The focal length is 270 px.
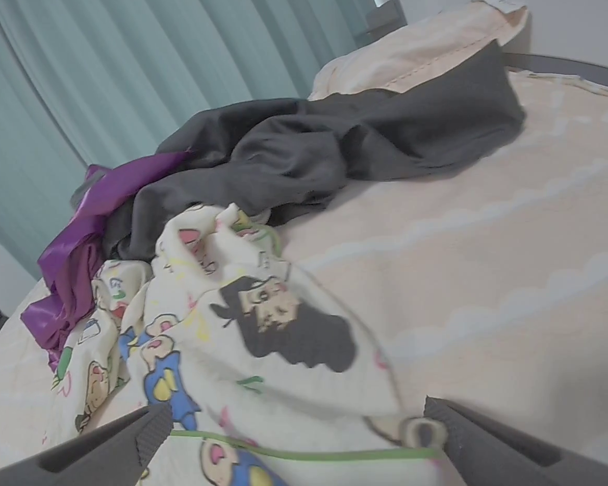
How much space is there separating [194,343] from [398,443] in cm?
10.2

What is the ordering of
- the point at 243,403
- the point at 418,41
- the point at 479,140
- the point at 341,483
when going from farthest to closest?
the point at 418,41 → the point at 479,140 → the point at 243,403 → the point at 341,483

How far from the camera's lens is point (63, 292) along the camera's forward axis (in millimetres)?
190

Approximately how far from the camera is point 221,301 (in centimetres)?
12.9

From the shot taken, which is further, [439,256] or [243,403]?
[439,256]

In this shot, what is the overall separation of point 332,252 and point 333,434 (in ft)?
0.411

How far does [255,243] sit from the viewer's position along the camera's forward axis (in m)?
0.192

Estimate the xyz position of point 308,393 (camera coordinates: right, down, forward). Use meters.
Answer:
(0.002, 0.062, 0.101)

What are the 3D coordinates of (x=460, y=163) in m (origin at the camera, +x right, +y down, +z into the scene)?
(0.138, -0.072, 0.217)

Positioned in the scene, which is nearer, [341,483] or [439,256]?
[341,483]

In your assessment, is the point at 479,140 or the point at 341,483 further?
the point at 479,140

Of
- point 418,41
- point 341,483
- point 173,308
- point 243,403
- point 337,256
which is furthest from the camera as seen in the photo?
point 418,41

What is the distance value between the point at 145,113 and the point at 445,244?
1.592m

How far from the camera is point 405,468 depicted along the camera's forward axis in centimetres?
7.1

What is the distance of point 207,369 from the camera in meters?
0.110

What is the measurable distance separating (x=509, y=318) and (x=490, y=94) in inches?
8.47

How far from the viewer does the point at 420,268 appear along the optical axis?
153 mm

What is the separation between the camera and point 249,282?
0.438ft

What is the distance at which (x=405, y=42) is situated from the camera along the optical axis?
42.5cm

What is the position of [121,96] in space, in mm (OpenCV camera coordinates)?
(-955, -807, 1174)

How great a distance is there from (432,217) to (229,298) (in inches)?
5.81

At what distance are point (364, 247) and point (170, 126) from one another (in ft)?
4.873

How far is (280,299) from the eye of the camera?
0.128m
